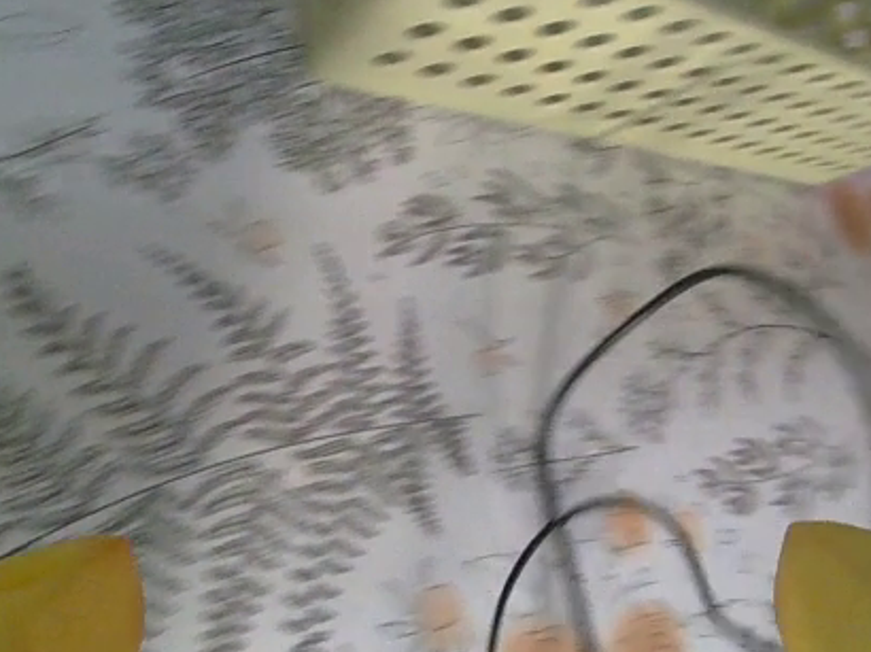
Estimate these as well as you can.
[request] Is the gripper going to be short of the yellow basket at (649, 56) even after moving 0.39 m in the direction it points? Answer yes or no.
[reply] No.
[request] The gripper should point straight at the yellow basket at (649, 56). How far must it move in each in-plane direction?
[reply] In the plane perpendicular to the gripper's axis, the tool must move to align with the yellow basket at (649, 56) by 0.055 m right and 0.025 m up.
